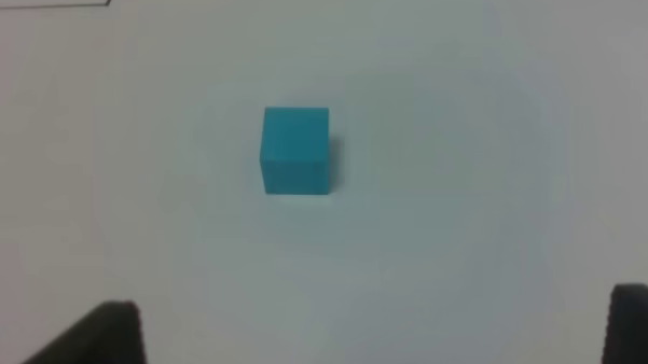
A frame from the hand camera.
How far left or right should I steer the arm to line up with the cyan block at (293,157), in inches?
Left 1.2 inches.

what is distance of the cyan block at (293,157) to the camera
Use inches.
14.0 inches.

